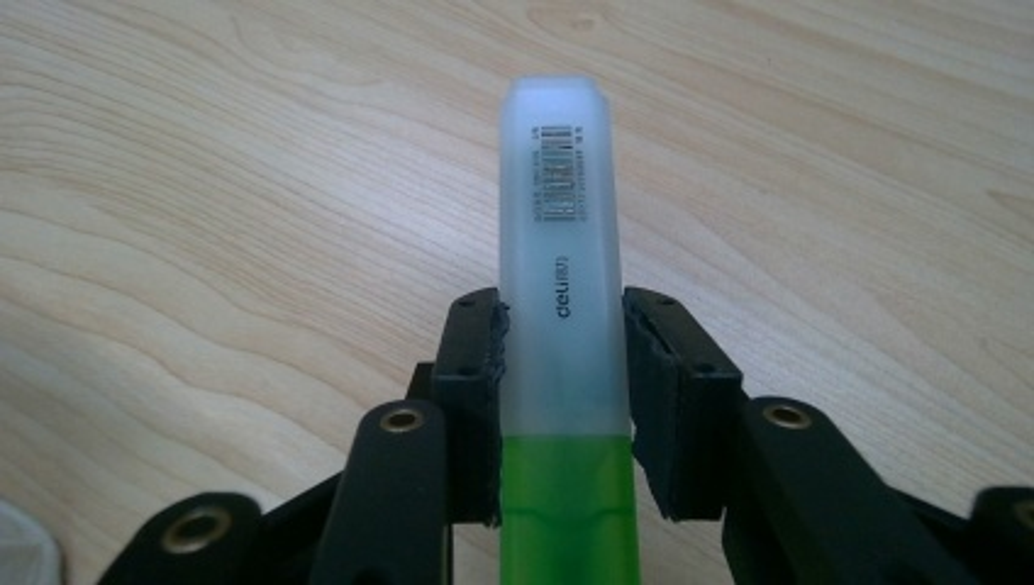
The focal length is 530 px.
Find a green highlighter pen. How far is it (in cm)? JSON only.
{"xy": [569, 544], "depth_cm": 8.1}
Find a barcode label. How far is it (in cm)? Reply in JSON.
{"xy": [557, 154], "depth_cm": 11.0}
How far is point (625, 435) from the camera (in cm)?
8.8
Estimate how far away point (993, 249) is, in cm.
16.9
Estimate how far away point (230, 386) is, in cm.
16.0
